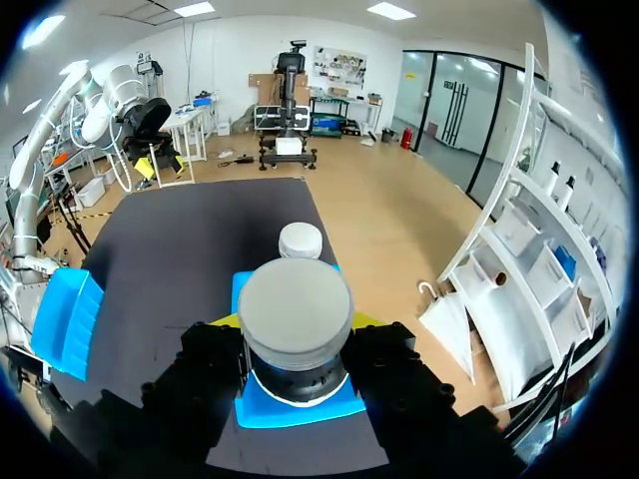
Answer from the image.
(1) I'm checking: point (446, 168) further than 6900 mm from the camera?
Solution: No.
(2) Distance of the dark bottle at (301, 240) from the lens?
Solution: Roughly 188 mm.
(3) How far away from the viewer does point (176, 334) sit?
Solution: Roughly 278 mm.
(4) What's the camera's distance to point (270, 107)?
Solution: Roughly 2918 mm.
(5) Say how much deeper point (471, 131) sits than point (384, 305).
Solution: Roughly 956 mm.
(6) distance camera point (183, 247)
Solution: Roughly 425 mm.
